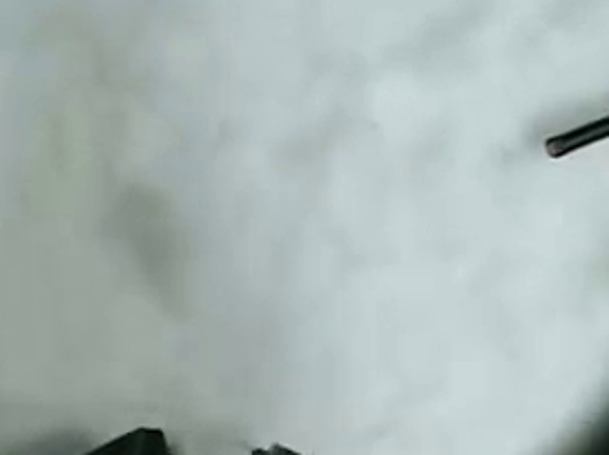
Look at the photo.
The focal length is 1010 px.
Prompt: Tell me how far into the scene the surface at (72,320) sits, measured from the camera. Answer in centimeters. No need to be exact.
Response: 15 centimeters

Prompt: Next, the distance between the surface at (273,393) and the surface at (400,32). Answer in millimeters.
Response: 60 millimeters

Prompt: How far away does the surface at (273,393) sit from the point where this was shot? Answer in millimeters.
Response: 149 millimeters

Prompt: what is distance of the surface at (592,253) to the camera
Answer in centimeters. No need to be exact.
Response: 16 centimeters

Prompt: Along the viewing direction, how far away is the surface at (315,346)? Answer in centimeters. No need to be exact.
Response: 15 centimeters

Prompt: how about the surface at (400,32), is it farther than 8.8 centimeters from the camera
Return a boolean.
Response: true

